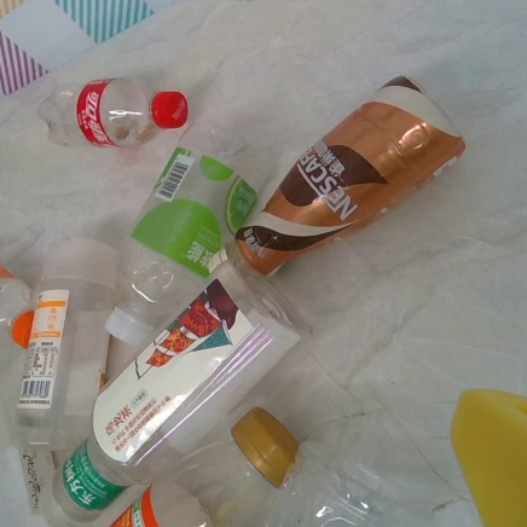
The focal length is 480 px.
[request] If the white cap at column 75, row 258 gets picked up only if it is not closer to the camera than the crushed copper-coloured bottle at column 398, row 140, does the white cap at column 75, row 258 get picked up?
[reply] yes
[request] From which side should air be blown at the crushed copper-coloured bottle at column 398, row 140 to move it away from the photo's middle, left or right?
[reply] left
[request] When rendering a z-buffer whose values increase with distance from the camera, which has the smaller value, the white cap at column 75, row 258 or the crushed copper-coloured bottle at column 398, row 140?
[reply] the crushed copper-coloured bottle
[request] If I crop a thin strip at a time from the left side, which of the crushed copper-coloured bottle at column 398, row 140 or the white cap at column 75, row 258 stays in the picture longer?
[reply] the crushed copper-coloured bottle
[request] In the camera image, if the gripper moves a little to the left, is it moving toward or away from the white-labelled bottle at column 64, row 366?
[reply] toward
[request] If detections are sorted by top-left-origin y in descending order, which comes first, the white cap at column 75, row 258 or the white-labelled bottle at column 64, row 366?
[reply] the white-labelled bottle
